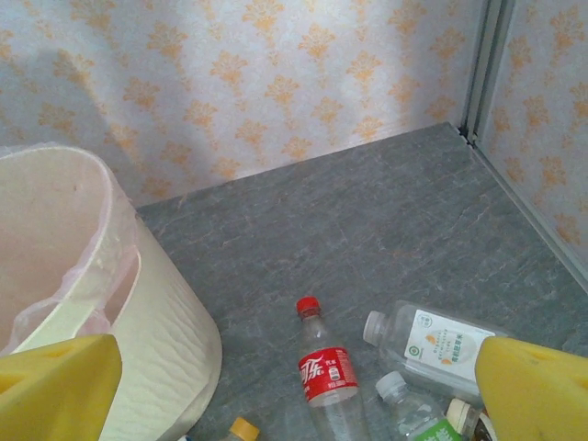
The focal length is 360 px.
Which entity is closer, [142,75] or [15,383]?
[15,383]

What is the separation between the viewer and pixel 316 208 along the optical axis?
633 mm

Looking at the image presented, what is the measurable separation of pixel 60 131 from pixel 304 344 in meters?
0.52

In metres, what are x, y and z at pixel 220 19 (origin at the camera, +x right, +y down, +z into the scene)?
(-0.109, -0.280, 0.504)

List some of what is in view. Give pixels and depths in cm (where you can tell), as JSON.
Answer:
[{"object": "clear white-labelled bottle", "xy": [432, 342]}, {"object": "red-capped cola bottle", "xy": [328, 377], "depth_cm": 39.4}]

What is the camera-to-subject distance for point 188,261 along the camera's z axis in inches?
24.24

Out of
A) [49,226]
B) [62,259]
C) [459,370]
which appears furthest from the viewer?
[62,259]

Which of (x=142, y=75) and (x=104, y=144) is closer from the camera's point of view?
(x=142, y=75)

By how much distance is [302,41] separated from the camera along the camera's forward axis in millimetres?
547

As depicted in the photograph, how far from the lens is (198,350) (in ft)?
1.39

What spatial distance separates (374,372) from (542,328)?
0.21m

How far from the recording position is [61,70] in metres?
0.51

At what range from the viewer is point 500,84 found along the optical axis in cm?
61.0

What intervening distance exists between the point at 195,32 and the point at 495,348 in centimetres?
55.3

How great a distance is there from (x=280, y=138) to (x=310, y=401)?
17.72 inches

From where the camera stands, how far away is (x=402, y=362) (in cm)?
40.3

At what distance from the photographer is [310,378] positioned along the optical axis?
1.321 ft

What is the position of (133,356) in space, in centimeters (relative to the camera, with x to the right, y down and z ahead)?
(-14.2, 12.0, 30.9)
